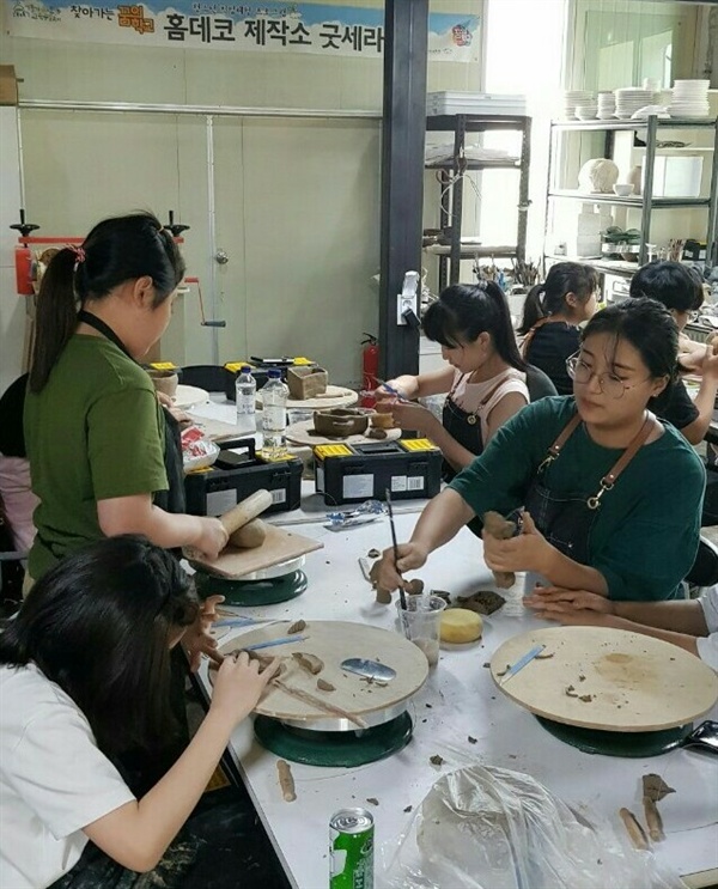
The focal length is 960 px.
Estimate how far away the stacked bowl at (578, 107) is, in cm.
596.1
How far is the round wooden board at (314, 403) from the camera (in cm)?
367.8
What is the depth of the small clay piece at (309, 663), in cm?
159.8
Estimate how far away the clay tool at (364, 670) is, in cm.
157.7
